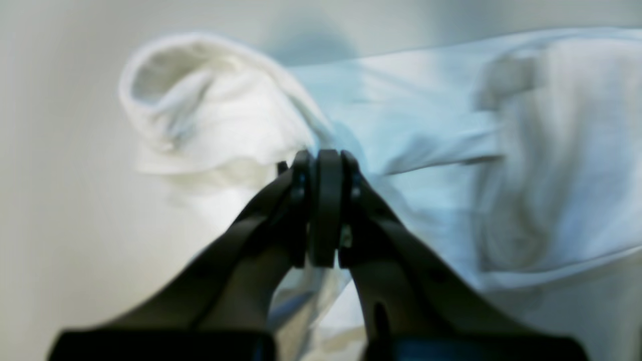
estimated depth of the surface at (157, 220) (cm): 20
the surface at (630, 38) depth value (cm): 18
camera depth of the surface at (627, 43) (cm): 18
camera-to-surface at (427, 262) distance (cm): 7
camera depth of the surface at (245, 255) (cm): 7
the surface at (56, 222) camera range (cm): 21
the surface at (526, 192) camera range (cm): 18
